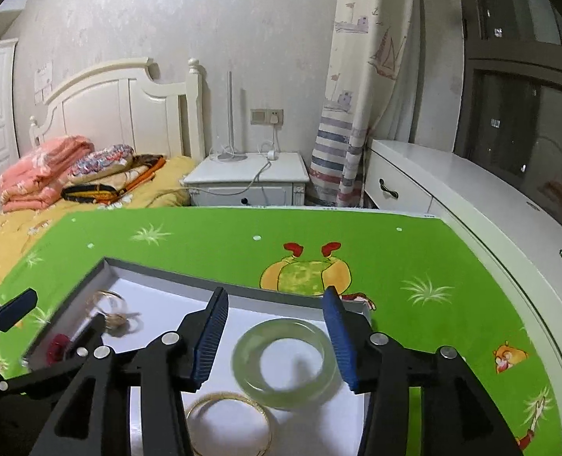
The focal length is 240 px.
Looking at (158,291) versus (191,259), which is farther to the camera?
(191,259)

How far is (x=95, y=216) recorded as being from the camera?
37.4 centimetres

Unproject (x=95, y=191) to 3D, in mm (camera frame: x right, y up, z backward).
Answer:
(-796, 164, -795)

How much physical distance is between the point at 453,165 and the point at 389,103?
11.85 inches

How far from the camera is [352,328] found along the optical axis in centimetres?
8.4

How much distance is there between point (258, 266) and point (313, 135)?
1.136 m

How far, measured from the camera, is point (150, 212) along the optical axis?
38.2 centimetres

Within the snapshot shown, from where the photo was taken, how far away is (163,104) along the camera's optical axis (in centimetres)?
108.0

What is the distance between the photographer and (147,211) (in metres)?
0.388

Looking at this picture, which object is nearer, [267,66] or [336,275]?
[336,275]

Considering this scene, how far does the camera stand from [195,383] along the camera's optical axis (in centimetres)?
6.2

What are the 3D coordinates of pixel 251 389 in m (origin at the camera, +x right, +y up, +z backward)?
(-0.020, -0.114, -0.141)

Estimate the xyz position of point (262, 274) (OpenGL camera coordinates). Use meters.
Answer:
(-0.021, -0.052, -0.267)

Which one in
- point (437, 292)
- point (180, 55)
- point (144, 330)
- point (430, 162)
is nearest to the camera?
point (144, 330)

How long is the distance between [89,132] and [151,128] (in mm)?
503

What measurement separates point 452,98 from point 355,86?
40.7cm

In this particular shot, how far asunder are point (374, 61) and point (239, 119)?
2.664 feet

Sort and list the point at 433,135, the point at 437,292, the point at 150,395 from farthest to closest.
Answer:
the point at 433,135 > the point at 437,292 > the point at 150,395

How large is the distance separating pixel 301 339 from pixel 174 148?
1.327 m

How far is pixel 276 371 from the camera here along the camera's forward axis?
0.543 feet

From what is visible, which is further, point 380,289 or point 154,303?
point 380,289

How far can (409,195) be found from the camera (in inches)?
21.09

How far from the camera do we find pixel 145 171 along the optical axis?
100.6 cm
